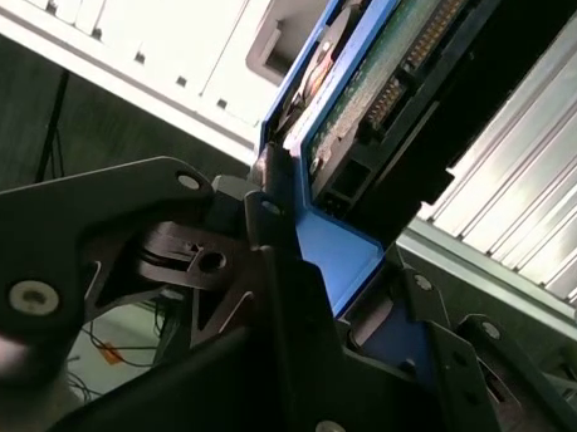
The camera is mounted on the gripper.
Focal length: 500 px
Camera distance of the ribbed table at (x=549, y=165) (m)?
approx. 0.477 m
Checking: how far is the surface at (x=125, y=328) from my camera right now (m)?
approx. 1.396 m
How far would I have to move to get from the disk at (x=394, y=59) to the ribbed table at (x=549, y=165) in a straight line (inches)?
approx. 16.5 in
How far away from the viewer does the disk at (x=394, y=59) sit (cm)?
approx. 12.2 cm
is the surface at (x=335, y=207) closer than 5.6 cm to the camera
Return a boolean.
false
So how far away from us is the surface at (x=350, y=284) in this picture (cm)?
approx. 13.5 cm
